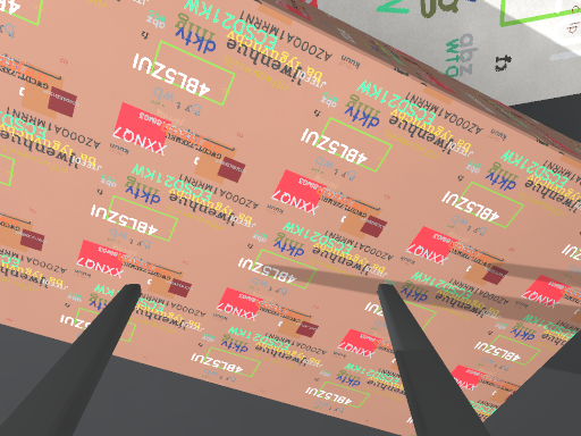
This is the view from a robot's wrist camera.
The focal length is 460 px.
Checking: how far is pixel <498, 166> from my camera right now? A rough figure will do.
0.14 m
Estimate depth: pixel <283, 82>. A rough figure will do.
0.13 m
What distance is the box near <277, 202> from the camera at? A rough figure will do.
0.15 m
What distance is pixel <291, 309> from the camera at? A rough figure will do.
0.17 m
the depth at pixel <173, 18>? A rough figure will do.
0.12 m
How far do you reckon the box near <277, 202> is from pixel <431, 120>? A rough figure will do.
0.05 m
